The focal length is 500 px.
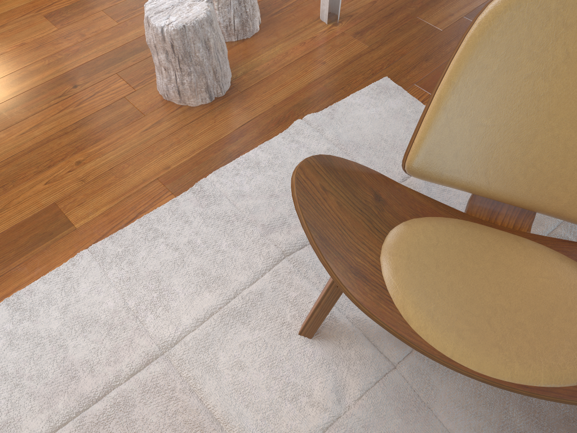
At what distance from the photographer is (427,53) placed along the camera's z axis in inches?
83.2

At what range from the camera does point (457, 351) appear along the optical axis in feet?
3.18

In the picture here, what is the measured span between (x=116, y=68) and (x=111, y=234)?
2.71 feet

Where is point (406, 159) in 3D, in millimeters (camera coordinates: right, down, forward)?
(293, -141, 1241)

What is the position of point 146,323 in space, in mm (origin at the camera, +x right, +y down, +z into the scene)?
(-392, 295, 1375)

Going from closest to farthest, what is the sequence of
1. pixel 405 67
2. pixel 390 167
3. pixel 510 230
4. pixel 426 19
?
pixel 510 230
pixel 390 167
pixel 405 67
pixel 426 19

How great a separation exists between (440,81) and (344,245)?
0.48m

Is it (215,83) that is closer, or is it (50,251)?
(50,251)

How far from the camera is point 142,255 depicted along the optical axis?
151 centimetres

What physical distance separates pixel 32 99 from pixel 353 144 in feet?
4.07

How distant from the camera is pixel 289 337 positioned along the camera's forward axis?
4.46ft

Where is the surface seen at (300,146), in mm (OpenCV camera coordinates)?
(43, -250, 1783)

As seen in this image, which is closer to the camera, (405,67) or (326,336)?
(326,336)

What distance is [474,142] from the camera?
1224mm

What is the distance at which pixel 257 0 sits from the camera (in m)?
2.16

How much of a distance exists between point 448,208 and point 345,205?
0.36m

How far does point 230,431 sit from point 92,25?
1.84m

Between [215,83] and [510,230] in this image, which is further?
[215,83]

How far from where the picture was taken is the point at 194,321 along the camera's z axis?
4.50 feet

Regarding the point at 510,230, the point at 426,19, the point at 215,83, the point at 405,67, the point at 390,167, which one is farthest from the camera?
the point at 426,19

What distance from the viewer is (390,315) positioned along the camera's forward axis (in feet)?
3.23

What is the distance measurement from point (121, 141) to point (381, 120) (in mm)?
952

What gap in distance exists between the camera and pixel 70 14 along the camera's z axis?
7.41 ft
